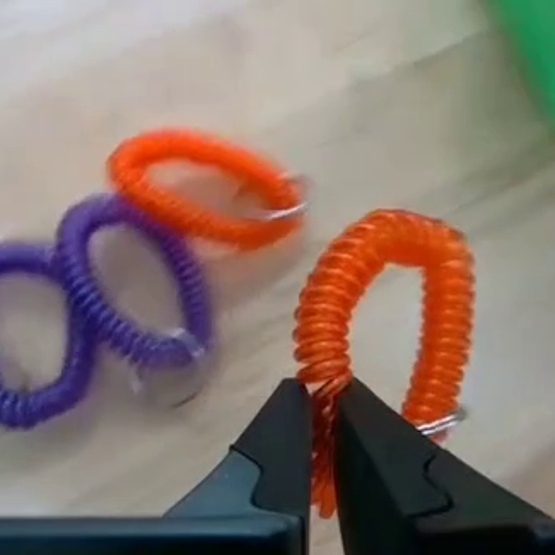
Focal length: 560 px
**Scanning the photo from top to bottom, do you reach the orange spring keychain at pixel column 171, row 144 after the purple spring keychain at pixel column 156, row 350?**
no

**Would the orange spring keychain at pixel column 171, row 144 be in the half of this photo touching the neighbouring image if the neighbour went on the left?**
yes

**If this photo were printed on thin paper and viewed from the front, which side would the purple spring keychain at pixel column 156, row 350 be on, right or left?**
left

**If this photo were mirrored left to right, would the orange spring keychain at pixel column 171, row 144 end up on the left half?**
no

